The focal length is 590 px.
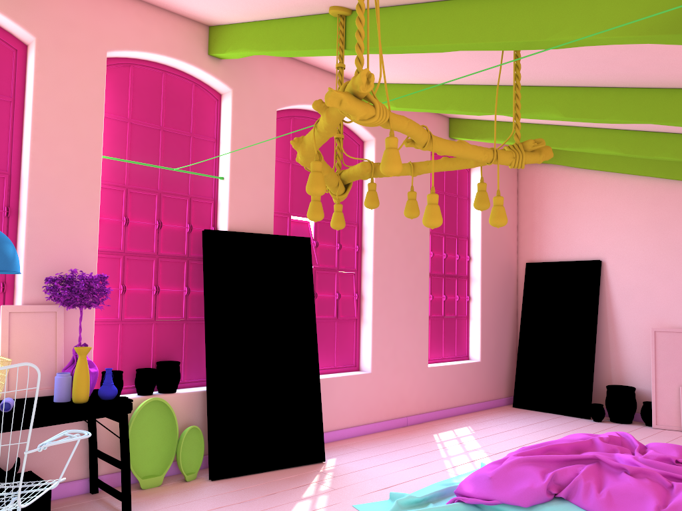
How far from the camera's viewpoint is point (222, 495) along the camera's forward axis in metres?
4.68

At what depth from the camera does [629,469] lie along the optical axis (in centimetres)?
402

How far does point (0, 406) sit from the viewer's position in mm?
3855

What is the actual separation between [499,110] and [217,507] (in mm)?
4218

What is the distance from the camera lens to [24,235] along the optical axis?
444 centimetres

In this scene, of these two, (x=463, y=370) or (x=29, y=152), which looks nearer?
(x=29, y=152)

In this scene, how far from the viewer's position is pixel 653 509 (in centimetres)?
369

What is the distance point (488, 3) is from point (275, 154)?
10.4 feet

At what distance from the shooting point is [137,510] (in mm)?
4310

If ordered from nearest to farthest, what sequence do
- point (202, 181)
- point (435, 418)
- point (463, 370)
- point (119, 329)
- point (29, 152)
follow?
point (29, 152) → point (119, 329) → point (202, 181) → point (435, 418) → point (463, 370)

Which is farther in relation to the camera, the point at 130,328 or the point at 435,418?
the point at 435,418

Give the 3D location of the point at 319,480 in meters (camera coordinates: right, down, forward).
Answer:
(-0.19, 1.89, 5.13)

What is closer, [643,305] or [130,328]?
[130,328]

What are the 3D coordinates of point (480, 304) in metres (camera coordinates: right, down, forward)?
(2.05, 0.62, 8.66)

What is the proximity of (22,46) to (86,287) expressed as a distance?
203 centimetres

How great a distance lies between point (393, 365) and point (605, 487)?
11.5 ft

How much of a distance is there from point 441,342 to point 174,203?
442 cm

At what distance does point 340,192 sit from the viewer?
409 centimetres

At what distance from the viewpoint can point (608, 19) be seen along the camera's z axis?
9.36 ft

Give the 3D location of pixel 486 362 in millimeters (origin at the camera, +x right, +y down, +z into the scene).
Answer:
(2145, 1475, 8705)

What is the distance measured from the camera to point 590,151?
6.82 m

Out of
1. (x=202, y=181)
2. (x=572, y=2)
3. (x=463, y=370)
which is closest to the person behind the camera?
(x=572, y=2)

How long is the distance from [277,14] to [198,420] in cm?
357
